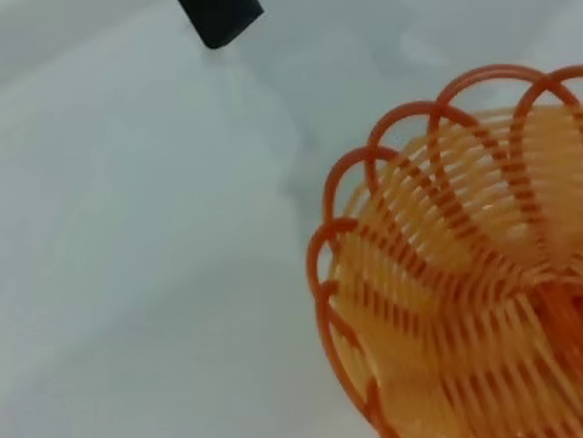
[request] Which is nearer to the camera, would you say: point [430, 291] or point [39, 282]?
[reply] Point [430, 291]
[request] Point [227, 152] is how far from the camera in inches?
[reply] 16.3 inches
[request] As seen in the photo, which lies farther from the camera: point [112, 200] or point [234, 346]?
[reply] Point [112, 200]
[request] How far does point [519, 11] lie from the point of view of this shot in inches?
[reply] 17.8 inches
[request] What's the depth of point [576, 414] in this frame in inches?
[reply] 10.9 inches
